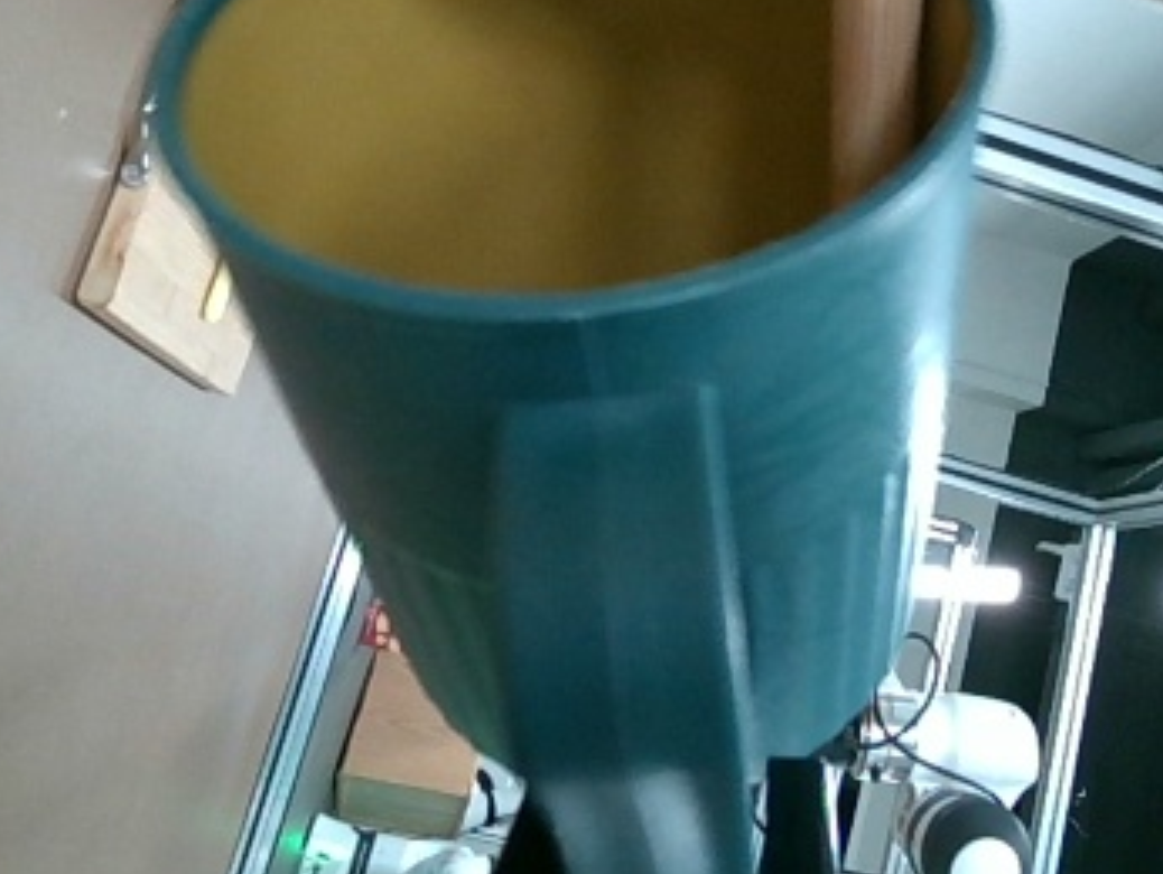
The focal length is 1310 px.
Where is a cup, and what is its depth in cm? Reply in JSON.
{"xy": [495, 112], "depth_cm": 14.7}
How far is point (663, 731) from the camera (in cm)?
9.4
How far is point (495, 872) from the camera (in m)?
0.13
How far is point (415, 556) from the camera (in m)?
0.10
